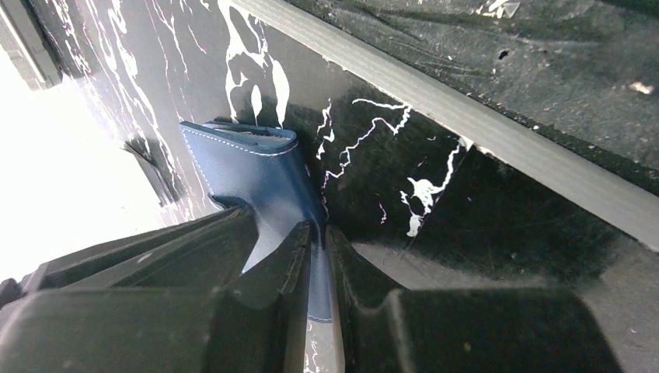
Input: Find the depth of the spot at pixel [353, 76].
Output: around 9.7cm
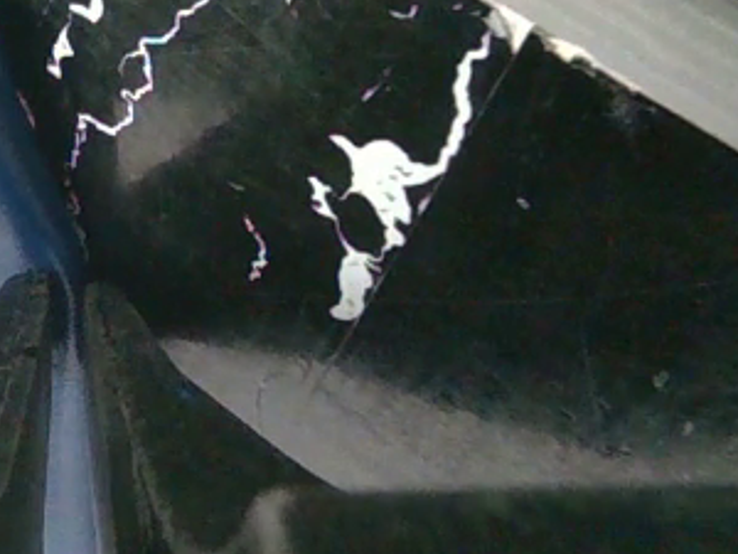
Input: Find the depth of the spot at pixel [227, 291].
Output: around 12.9cm
